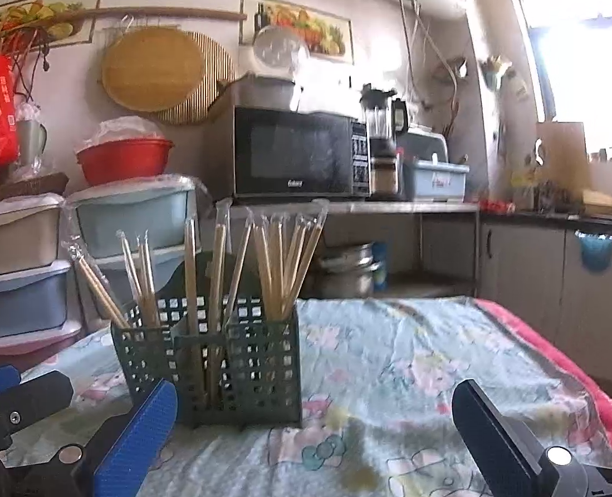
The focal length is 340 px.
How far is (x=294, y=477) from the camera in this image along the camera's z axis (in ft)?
0.721

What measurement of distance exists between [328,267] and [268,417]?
0.801 m

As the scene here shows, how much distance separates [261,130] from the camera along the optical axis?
910mm

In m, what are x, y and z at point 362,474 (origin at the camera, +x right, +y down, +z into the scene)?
(0.043, 0.170, 0.216)

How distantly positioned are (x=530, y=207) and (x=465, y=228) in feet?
1.144

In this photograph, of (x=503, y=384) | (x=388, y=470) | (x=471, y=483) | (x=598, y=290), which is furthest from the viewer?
(x=598, y=290)

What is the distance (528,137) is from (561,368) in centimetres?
182.9

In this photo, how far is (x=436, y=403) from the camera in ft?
1.000

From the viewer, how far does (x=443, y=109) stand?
1.726 meters

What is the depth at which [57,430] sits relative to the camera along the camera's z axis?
9.82 inches

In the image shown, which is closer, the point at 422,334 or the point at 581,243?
the point at 422,334

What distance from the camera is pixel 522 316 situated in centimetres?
128.3

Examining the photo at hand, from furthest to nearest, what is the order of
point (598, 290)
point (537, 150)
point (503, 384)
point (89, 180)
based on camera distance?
point (537, 150) > point (598, 290) > point (89, 180) > point (503, 384)

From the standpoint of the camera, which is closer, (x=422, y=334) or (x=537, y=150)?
(x=422, y=334)

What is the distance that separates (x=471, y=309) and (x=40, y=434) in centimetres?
71.1

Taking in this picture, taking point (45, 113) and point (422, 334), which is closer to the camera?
point (422, 334)

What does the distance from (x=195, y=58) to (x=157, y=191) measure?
2.162ft

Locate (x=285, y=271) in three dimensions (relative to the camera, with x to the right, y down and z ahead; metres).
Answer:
(-0.020, 0.023, 0.336)

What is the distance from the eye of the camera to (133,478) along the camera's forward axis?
6.6cm

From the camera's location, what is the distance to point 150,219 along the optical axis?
79.8 centimetres

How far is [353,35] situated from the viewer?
1496mm

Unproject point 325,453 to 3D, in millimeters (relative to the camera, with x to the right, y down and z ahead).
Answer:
(16, 168, 245)

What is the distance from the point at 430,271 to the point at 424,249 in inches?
5.17
